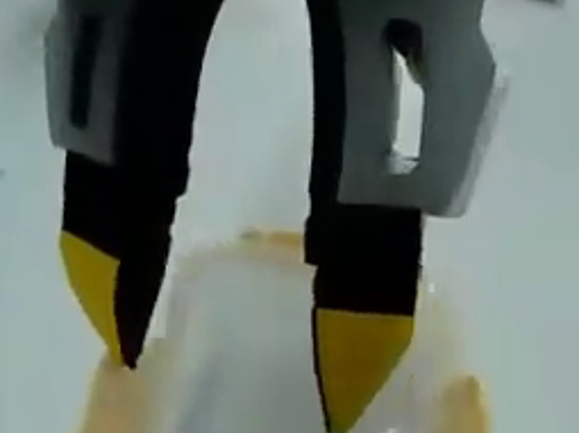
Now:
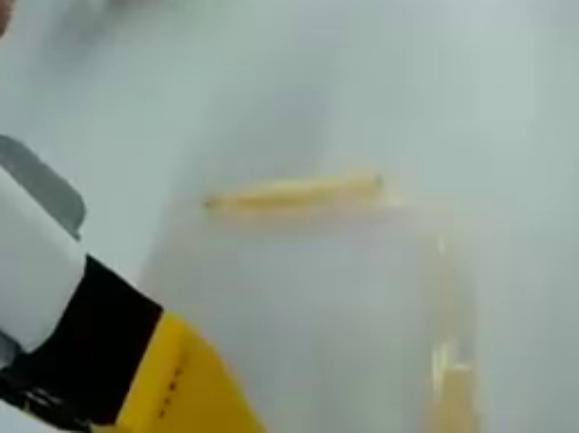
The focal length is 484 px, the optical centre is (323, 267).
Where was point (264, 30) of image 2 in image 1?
[257, 83]
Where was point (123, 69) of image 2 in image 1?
hidden
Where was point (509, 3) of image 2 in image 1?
hidden
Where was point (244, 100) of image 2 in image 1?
[234, 144]
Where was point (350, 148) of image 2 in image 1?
hidden
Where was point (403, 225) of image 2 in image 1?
hidden
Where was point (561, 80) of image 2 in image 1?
[514, 184]
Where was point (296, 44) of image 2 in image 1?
[287, 104]
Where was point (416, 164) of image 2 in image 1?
hidden
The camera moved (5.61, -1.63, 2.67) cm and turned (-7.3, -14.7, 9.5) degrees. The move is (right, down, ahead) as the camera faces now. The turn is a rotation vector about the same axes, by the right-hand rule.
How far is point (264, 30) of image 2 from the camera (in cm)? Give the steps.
In image 1: (257, 83)
Lens distortion: too large to triangulate
Depth ≈ 33.1 cm
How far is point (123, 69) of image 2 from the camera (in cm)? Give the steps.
In image 1: hidden, so can't triangulate
Depth ≈ 39.2 cm
